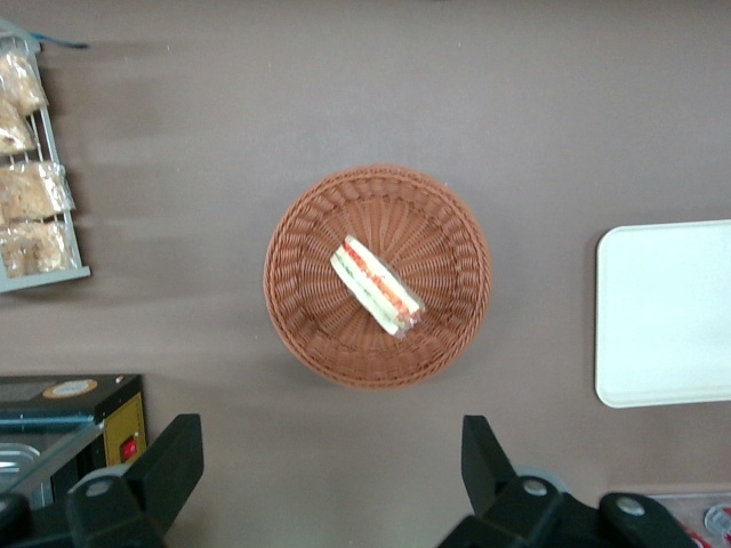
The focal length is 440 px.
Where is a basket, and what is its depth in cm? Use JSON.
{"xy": [299, 330], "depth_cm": 60.0}
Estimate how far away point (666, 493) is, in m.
0.68
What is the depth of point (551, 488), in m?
0.10
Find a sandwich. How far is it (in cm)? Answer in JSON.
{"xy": [377, 284], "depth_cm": 52.8}
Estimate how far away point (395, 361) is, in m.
0.62
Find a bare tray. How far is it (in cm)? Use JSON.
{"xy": [664, 314], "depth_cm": 63.7}
